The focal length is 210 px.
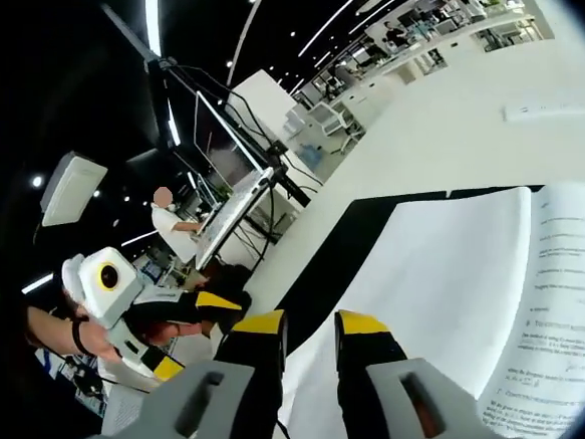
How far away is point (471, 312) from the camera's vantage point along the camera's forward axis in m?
0.10

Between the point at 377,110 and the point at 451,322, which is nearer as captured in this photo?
the point at 451,322

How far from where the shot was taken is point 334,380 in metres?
0.15

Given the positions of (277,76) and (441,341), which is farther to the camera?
(277,76)

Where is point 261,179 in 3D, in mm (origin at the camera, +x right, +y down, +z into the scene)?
(-65, -84, 434)

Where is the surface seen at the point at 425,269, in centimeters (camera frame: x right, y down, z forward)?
(12.2, 4.6, 16.3)

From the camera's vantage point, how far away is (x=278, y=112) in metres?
3.98

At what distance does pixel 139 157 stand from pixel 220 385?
5.706ft

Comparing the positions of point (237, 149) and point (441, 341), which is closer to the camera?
point (441, 341)

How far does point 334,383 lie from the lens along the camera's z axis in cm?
14.5

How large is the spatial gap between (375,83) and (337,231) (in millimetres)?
2375

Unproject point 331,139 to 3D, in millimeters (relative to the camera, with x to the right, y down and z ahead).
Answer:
(628, -1319, 3259)

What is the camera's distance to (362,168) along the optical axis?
0.44 metres

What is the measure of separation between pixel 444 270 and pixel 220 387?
0.18 metres

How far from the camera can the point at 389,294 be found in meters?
0.18

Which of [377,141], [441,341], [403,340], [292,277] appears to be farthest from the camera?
[377,141]

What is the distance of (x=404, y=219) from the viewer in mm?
233

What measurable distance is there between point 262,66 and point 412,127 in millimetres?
5027

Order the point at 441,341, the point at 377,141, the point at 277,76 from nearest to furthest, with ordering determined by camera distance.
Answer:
the point at 441,341, the point at 377,141, the point at 277,76

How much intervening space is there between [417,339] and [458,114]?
1.329 feet

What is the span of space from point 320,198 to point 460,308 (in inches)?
16.17

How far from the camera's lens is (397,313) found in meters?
0.15

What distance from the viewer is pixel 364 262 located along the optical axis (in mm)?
239
